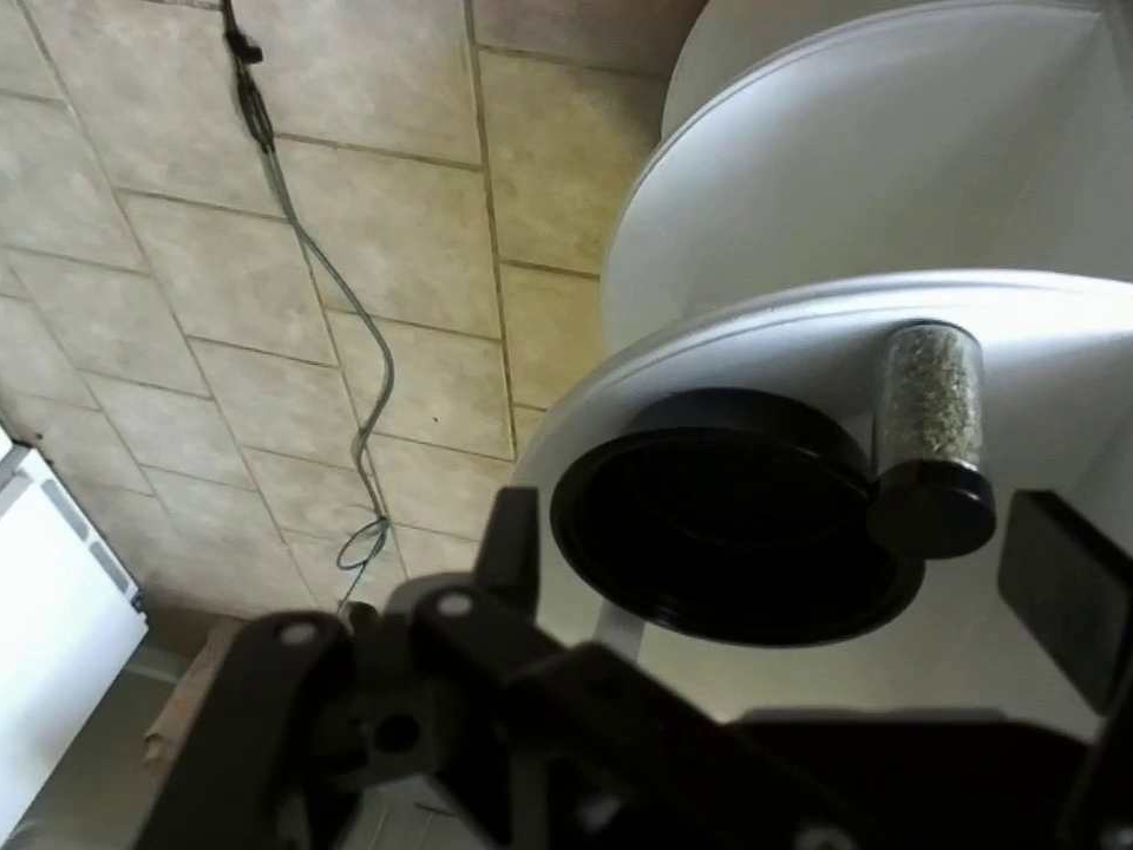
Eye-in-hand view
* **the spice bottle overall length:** 9.7 cm
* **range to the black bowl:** 49.2 cm
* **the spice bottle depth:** 32.4 cm
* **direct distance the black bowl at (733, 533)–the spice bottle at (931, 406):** 18.7 cm
